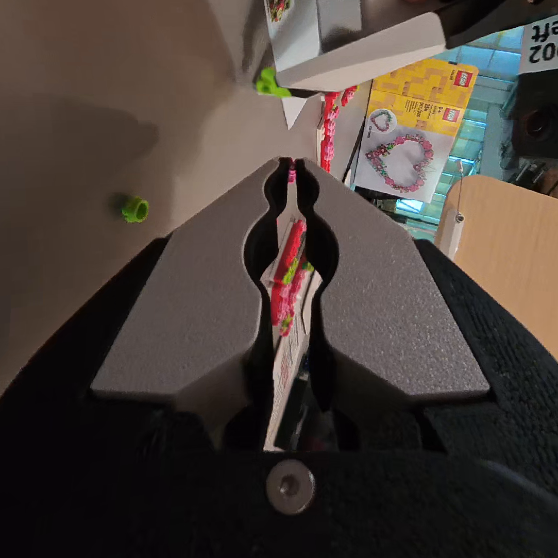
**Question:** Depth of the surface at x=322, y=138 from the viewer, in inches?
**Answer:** 13.2 inches

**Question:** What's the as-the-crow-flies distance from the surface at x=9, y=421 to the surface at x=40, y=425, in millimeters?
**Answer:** 5 millimeters

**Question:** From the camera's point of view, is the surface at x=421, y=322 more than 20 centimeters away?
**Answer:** no

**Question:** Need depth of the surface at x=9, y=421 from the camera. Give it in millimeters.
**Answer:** 68 millimeters

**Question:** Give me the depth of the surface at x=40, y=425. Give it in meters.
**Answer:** 0.067 meters

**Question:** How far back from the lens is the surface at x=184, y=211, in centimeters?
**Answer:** 15.3 centimeters

